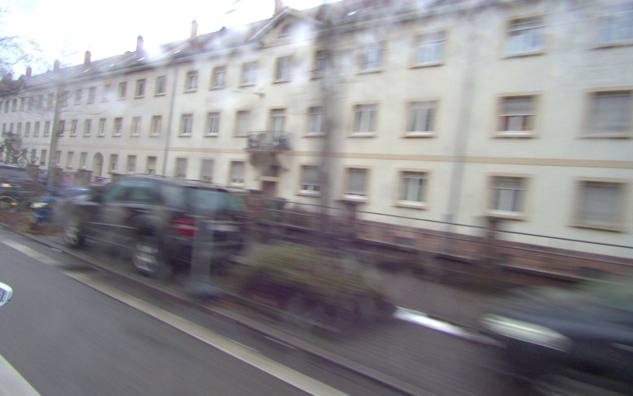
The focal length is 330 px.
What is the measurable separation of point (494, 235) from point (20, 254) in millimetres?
13847

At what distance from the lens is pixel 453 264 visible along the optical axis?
7624 millimetres

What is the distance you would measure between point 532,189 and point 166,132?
74.9 ft

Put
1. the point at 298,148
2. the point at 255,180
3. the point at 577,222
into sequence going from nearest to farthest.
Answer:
the point at 577,222
the point at 298,148
the point at 255,180

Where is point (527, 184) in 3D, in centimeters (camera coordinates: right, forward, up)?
(780, 1213, 81)

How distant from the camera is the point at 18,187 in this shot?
10841mm

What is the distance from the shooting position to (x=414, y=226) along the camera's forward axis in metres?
14.1

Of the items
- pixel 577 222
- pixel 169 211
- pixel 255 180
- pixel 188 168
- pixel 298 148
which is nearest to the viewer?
pixel 169 211

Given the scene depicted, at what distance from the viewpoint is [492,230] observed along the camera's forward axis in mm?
7279

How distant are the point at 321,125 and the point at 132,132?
26469mm

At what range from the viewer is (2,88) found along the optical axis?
706 inches

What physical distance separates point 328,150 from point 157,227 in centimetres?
319

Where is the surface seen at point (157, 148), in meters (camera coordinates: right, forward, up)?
(-12.01, 24.31, 4.19)

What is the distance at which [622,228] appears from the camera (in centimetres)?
1062

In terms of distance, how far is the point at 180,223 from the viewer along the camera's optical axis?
18.1 ft

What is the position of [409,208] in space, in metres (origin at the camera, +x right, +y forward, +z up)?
(4.02, 14.22, -0.07)

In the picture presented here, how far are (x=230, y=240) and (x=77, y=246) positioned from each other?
381 centimetres

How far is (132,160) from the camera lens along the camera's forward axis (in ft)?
86.3

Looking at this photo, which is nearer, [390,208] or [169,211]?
[169,211]

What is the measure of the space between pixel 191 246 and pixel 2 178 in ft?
37.4

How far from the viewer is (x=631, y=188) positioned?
34.7ft

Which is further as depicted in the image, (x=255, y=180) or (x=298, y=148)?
(x=255, y=180)

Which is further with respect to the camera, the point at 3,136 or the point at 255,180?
the point at 3,136
